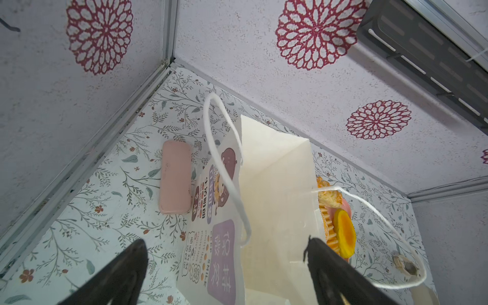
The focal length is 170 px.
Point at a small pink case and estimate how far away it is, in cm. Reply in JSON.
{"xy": [176, 177], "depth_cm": 39.6}
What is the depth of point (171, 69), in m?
0.587
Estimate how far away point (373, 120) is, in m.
0.588
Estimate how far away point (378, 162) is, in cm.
71.7
